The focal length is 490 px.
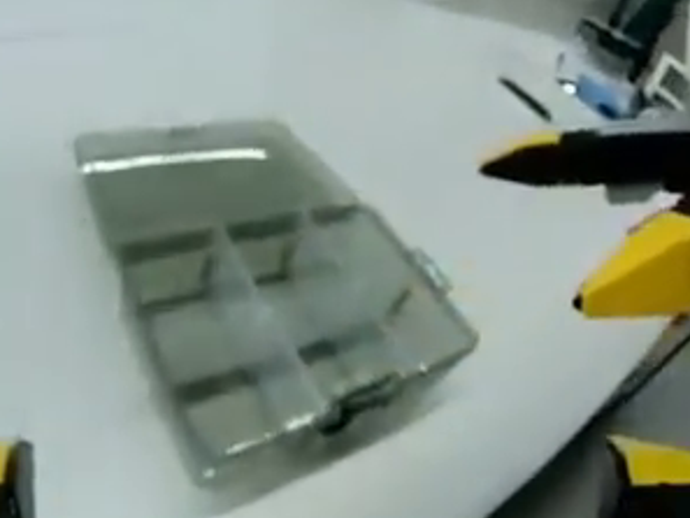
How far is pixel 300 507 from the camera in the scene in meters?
0.214

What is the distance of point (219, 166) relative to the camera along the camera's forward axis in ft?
1.115

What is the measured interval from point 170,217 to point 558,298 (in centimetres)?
32.0

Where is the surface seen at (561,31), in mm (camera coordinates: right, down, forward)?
(751, -764, 1444)

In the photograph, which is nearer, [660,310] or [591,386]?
[660,310]

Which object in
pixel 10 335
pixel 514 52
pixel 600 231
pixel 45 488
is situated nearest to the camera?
pixel 45 488

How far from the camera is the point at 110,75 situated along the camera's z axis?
405 millimetres

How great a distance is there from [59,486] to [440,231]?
0.334m

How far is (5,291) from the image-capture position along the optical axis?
0.228 meters

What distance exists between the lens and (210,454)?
216 millimetres

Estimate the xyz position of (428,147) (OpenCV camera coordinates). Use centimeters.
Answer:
(8.8, -11.6, 50.4)

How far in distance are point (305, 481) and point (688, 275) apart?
0.624ft

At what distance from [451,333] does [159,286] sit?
16.4 cm

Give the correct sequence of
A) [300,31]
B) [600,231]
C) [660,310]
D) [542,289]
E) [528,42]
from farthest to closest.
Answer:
[528,42]
[300,31]
[600,231]
[542,289]
[660,310]

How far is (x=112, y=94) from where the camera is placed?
15.13 inches

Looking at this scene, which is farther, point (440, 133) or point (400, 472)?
point (440, 133)

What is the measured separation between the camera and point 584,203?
560 millimetres

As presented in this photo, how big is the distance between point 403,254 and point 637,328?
0.288 m

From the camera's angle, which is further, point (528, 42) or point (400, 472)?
point (528, 42)

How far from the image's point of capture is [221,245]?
24.6 cm

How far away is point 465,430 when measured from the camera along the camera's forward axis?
0.910 ft

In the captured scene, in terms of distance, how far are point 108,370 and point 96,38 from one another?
0.397 meters

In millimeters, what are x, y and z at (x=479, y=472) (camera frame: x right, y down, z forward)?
(79, 124, 260)
